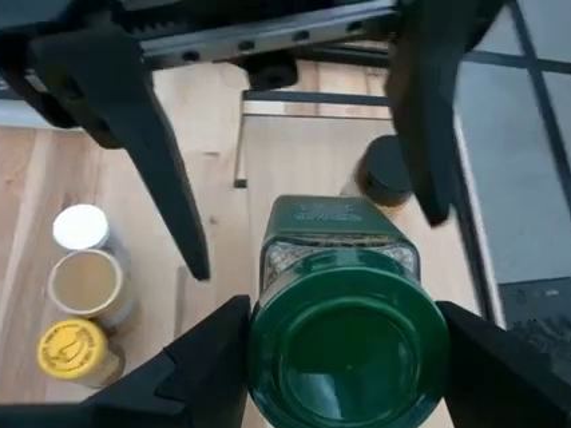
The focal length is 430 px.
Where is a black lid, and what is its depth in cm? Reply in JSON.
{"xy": [389, 166], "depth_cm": 28.9}
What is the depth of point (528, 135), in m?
1.729
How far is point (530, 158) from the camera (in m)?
1.683
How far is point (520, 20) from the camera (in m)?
1.995
